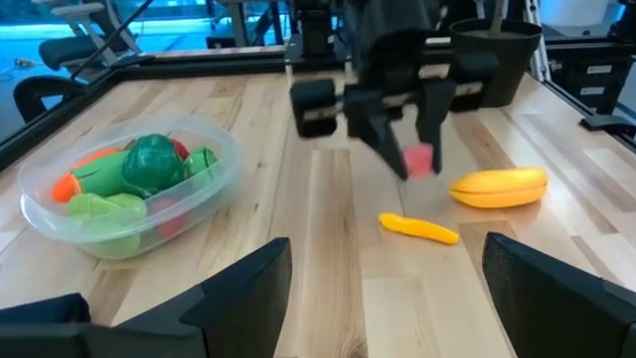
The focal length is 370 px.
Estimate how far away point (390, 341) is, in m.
0.238
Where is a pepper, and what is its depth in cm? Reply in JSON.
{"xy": [154, 170], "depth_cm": 30.0}
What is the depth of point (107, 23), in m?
2.320
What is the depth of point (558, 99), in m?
0.548
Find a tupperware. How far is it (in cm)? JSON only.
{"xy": [115, 236], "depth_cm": 27.3}
